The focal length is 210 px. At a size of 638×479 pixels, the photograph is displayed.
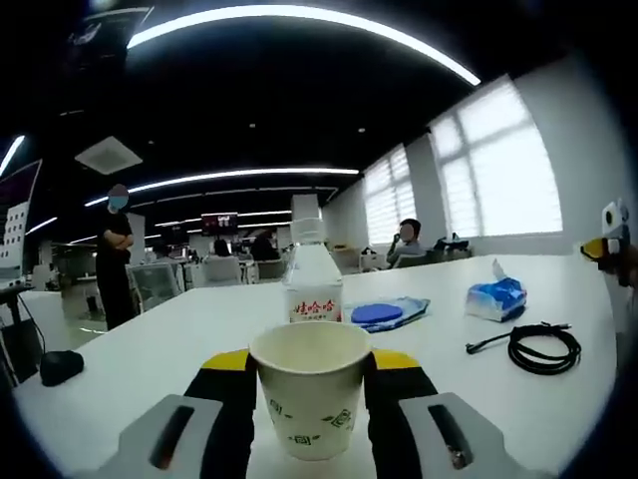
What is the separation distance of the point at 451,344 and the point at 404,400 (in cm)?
26.5

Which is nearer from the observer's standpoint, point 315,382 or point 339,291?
point 315,382

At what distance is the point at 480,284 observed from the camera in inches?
12.90

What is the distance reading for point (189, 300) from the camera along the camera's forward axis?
2.213 feet

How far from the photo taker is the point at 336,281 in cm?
18.8

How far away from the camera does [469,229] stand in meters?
2.31

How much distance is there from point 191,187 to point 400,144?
16.897 feet

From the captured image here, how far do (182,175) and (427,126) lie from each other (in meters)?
5.16

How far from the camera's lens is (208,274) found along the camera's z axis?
2.67 m

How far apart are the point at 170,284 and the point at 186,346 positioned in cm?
146.5

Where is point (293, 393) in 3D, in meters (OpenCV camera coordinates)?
(-0.010, 0.065, 0.082)

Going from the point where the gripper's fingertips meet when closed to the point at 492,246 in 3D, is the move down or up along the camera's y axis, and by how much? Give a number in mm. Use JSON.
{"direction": "up", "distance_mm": 126}

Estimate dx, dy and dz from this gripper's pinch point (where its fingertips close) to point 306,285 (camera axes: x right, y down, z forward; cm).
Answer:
(-0.5, -2.2, 5.5)

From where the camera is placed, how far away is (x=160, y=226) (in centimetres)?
476.7

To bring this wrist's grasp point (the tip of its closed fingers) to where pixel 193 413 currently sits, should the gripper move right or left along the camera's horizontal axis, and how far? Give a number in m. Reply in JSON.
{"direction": "left", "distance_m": 0.037}

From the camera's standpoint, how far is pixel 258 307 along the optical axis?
573 millimetres

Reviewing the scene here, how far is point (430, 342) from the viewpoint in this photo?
10.44 inches

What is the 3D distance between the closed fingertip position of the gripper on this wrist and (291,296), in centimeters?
5.9

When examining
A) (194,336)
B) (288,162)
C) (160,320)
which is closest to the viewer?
(194,336)

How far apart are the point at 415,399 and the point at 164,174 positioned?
5554 mm

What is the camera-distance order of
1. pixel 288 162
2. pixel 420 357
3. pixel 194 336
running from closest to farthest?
pixel 420 357 < pixel 194 336 < pixel 288 162

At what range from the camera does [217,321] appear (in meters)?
0.45

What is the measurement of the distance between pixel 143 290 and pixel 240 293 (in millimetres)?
1423

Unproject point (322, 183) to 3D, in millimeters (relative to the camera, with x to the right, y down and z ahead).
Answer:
(192, -1934, 5632)

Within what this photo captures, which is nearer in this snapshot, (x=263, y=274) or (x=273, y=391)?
(x=273, y=391)

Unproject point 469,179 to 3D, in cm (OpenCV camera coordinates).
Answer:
(208.9, -100.5, 218.2)

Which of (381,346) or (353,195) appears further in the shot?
(353,195)
